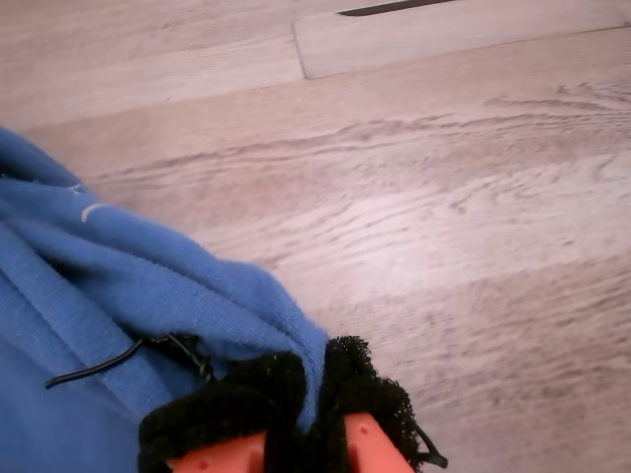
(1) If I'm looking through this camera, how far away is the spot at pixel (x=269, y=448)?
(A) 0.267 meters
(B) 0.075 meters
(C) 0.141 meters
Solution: (B) 0.075 meters
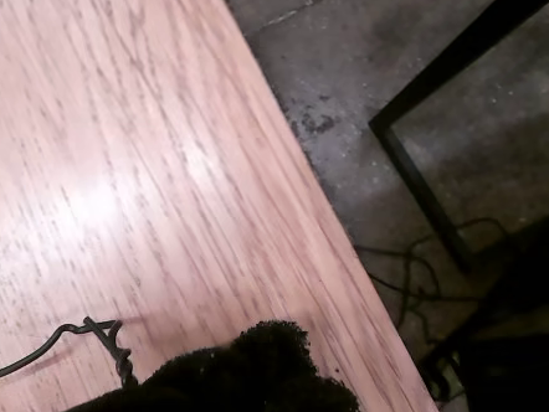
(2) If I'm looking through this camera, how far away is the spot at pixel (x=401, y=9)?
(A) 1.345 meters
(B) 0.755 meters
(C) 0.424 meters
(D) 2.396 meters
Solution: (C) 0.424 meters
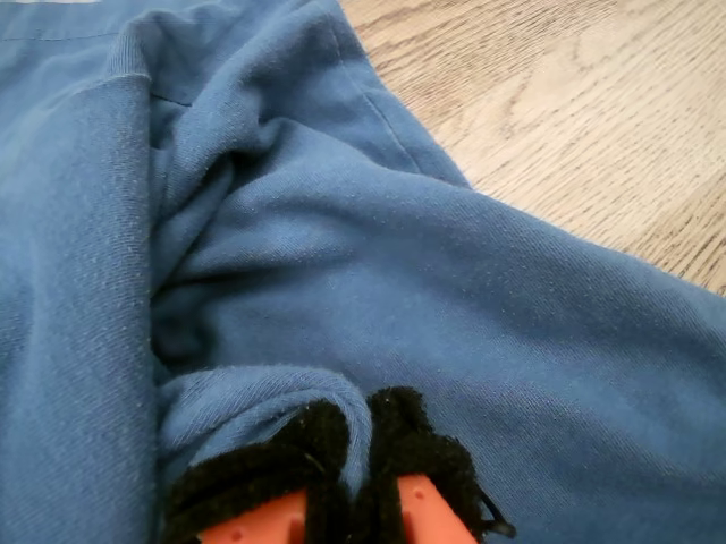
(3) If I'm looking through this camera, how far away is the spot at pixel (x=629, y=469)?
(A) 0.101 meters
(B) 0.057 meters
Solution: (A) 0.101 meters
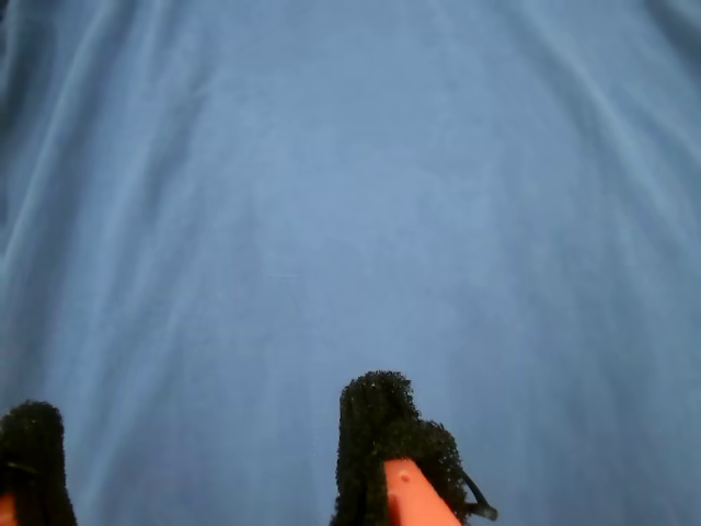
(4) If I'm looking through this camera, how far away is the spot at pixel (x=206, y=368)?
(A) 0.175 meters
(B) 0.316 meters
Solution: (A) 0.175 meters
